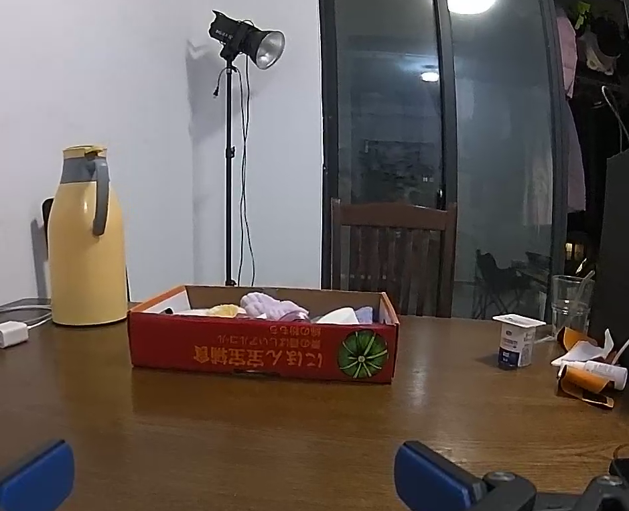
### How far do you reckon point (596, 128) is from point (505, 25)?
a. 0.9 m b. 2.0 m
a.

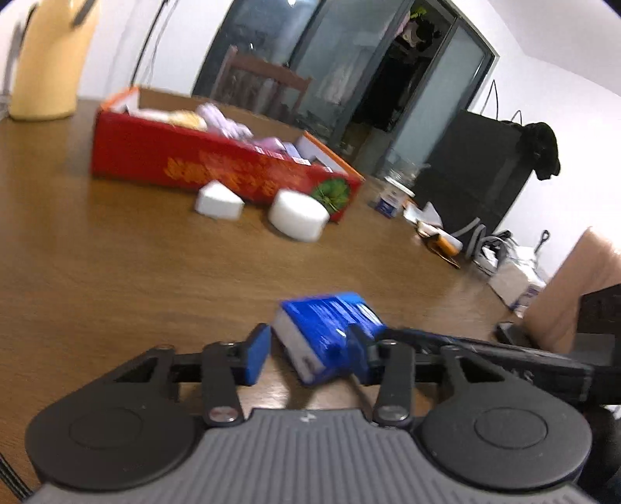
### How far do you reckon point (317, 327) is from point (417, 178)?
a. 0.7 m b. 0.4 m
a.

